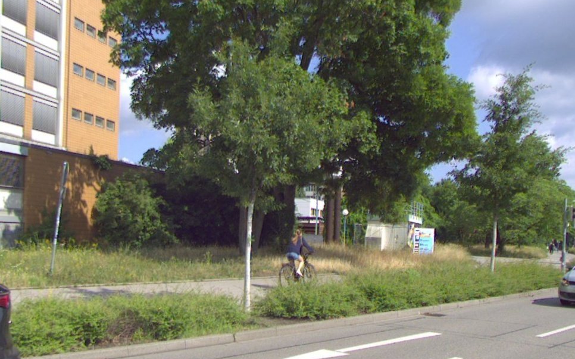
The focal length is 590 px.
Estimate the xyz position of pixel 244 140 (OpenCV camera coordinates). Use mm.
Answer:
(-715, -612, 9697)

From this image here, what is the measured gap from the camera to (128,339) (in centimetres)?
827

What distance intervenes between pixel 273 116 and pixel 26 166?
19.0 metres

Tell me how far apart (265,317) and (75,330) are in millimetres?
4202

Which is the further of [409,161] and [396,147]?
[409,161]

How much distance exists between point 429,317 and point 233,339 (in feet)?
17.5

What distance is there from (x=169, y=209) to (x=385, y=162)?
1361 cm

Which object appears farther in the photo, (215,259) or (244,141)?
(215,259)

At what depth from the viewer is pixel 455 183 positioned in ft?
64.6

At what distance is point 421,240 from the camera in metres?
35.8

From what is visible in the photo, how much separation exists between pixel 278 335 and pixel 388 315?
3.67 meters

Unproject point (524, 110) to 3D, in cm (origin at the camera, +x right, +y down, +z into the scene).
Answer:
(732, -202, 1970)

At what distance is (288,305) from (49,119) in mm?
39371

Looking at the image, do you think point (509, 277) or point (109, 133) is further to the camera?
point (109, 133)

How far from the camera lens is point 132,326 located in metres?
8.81

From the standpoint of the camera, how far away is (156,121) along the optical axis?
22370 mm

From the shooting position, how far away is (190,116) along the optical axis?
35.3 feet

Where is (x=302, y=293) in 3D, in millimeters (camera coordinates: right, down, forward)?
(281, 2189, 11795)

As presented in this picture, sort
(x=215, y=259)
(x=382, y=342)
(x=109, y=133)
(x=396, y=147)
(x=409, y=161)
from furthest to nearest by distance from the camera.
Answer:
(x=109, y=133) → (x=409, y=161) → (x=396, y=147) → (x=215, y=259) → (x=382, y=342)

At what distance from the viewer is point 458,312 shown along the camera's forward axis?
13825 millimetres

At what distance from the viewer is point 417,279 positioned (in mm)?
14848

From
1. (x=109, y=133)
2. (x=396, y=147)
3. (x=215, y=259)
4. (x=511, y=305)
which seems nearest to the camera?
(x=511, y=305)

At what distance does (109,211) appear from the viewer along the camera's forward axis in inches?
1142
